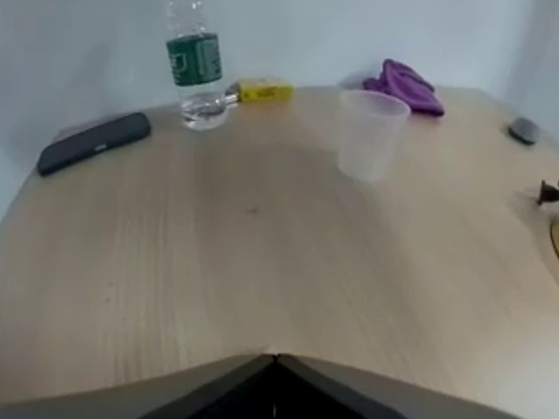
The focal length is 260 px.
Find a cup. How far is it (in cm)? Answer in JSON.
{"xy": [374, 135], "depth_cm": 23.1}
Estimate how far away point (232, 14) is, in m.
0.353
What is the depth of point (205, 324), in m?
0.164
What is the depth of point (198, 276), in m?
0.189
